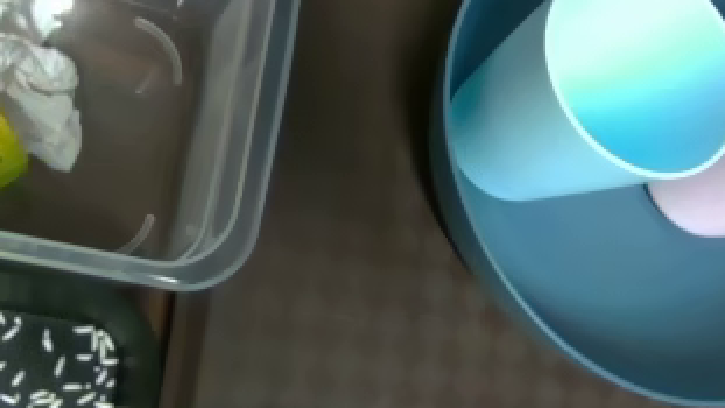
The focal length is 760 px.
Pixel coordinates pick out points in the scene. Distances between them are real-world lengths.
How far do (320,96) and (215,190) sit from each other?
4.18 inches

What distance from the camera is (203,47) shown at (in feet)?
0.951

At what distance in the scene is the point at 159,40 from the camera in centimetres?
29.1

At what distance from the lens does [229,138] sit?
8.69 inches

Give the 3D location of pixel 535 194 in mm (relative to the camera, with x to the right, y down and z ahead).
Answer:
(65, -4, 310)

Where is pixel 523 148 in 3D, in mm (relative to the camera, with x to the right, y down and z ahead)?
(55, -20, 282)

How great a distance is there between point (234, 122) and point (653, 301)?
0.714 feet

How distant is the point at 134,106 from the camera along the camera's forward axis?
0.281 metres

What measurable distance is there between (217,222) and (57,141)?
81 mm

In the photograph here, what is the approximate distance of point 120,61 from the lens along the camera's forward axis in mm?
283

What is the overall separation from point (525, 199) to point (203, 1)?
0.497 feet

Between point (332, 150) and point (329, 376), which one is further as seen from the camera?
point (332, 150)

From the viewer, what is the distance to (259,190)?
0.194 metres

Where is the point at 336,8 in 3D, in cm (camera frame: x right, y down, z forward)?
(-1.2, -8.3, 32.5)

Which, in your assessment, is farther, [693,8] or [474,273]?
[474,273]

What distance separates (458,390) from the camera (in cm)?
30.9

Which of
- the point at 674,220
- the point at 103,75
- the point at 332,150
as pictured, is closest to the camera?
the point at 103,75

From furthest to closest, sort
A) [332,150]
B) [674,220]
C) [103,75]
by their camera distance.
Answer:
[674,220]
[332,150]
[103,75]

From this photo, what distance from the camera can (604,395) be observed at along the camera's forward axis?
13.17 inches

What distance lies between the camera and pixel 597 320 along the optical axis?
33.6cm

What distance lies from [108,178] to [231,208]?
99mm

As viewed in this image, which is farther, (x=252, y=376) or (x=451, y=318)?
(x=451, y=318)

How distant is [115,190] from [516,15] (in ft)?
0.581
